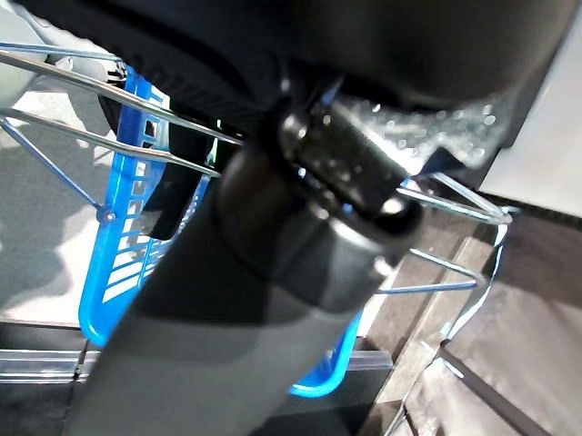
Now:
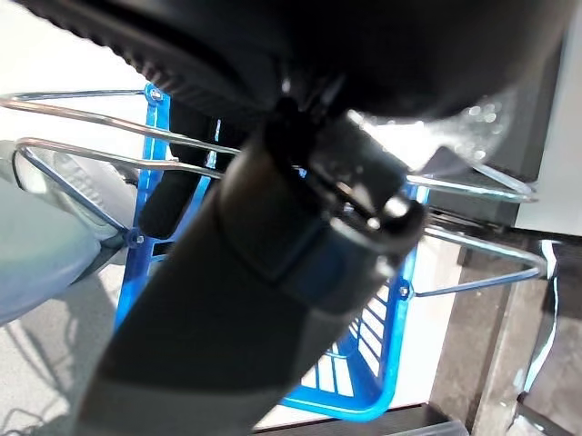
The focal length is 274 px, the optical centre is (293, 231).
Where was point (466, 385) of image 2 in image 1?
[400, 325]
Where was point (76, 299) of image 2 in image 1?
[37, 166]
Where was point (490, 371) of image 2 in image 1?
[423, 315]
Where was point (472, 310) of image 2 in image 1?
[421, 262]
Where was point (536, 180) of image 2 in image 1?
[512, 146]
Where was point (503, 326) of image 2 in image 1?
[444, 279]
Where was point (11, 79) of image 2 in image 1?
out of view
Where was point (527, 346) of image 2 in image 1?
[460, 302]
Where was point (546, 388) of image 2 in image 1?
[467, 338]
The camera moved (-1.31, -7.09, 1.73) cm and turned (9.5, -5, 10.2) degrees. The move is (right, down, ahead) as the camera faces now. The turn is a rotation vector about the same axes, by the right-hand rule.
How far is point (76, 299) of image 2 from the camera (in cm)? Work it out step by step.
In image 1: (37, 166)
Lens distortion: small
Without the rotation = (37, 166) rotated by (-9.5, 5, -10.2) degrees = (78, 255)
Disparity in y = 255 - 299 = -44 px
Pixels from centre = 255 - 231 = 24 px
Depth = (focal length * move down - pixels from centre * move ahead) / disparity = (274 * (-7.09) - 24 * 1.73) / (-44) = (-1942.66 - 41.52) / (-44) = -1984.18 / (-44) = 45.1 cm
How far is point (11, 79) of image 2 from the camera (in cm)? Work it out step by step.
In image 1: out of view, so can't triangulate
Estimated depth ~ 39.7 cm
